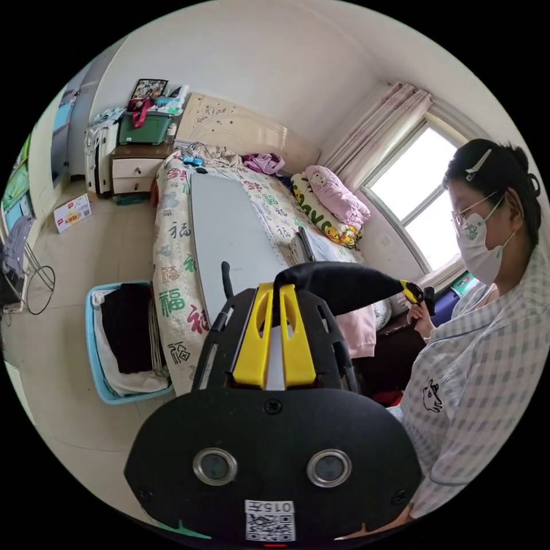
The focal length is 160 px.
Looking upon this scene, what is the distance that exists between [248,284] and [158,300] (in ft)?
1.341

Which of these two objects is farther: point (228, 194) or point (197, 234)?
point (228, 194)

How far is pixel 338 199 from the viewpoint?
149.0 centimetres

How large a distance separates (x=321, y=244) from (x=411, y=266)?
1437 millimetres

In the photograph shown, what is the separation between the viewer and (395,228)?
167.3cm

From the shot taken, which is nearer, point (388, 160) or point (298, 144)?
point (388, 160)

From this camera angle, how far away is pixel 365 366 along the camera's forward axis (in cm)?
135.9

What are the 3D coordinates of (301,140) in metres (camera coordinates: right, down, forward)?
(0.373, -2.097, 1.835)

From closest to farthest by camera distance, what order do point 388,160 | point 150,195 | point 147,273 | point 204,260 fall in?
point 204,260
point 147,273
point 150,195
point 388,160

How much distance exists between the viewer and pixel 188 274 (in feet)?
2.094

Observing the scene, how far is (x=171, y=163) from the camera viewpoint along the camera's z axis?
974mm

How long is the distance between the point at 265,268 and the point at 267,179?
1421mm

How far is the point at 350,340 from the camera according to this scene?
0.809 metres

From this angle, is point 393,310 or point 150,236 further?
point 393,310

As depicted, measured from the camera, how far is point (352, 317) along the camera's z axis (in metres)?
0.842

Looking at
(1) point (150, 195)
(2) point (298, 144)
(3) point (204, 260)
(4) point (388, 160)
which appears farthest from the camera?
(2) point (298, 144)

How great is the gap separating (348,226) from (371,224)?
0.645 m

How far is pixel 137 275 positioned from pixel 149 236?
0.384m

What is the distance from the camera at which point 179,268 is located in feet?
2.085

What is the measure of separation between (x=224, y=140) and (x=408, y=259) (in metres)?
2.654

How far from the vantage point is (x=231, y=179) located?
1306 mm

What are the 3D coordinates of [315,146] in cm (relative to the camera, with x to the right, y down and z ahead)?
(61.9, -213.3, 199.5)

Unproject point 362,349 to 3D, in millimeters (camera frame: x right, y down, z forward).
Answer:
(511, 411, 826)
